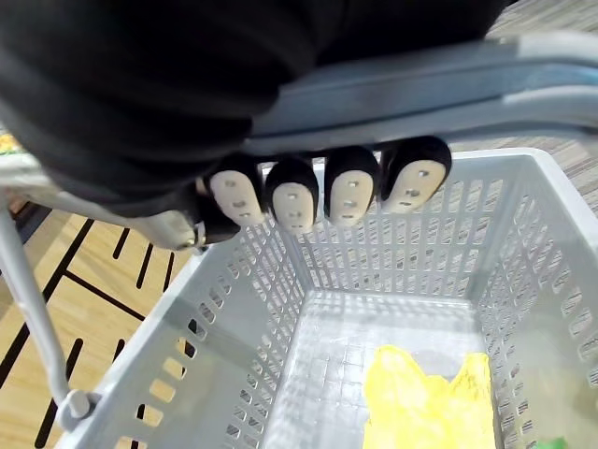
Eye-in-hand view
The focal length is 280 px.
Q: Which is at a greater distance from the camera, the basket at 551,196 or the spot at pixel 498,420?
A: the spot at pixel 498,420
